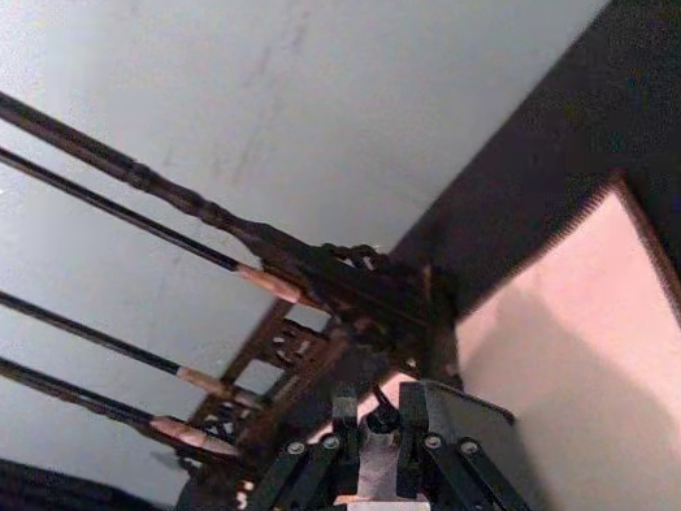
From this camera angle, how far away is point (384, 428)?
0.151 m

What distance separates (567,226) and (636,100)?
0.075 metres

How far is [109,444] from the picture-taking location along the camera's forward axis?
2.867 feet

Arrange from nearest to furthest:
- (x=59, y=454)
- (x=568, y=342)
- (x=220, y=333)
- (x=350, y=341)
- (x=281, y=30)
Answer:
(x=568, y=342) → (x=350, y=341) → (x=281, y=30) → (x=220, y=333) → (x=59, y=454)

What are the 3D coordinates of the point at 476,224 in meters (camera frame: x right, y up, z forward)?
(0.096, 0.022, 0.358)

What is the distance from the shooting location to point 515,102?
377mm

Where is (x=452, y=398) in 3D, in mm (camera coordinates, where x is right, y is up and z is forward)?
(49, -61, 221)

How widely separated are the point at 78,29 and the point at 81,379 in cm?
52.3

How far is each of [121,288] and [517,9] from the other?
491 millimetres

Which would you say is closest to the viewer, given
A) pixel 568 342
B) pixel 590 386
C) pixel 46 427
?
pixel 590 386

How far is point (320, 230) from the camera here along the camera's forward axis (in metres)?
0.493

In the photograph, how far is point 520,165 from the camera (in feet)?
1.098

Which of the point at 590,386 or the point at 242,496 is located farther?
the point at 242,496

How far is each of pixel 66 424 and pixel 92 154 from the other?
73.8 cm

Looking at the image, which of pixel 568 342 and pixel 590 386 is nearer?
pixel 590 386

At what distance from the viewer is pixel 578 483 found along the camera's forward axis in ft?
0.624

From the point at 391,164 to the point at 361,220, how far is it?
0.068m

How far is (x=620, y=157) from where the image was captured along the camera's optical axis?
24.8 cm

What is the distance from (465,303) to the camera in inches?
12.81

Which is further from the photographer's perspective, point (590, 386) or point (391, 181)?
point (391, 181)

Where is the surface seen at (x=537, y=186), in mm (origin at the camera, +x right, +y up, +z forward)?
(120, 42, 306)

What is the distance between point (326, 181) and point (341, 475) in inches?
13.22

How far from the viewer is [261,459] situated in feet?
1.517
